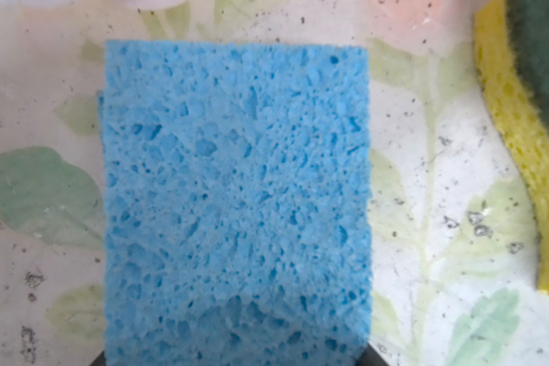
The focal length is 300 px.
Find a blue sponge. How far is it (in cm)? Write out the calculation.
Pixel: (233, 128)
Edge pixels: (107, 252), (370, 249)
Span in the image = √((370 - 107)² + (252 - 249)²) = 263 px
Real span ≈ 7.0 cm
Depth = focal length · real span / span in the image = 300 · 7.0 / 263 = 8.0 cm
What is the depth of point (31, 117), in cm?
11.1
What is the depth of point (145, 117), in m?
0.080
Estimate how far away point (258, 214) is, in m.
0.080
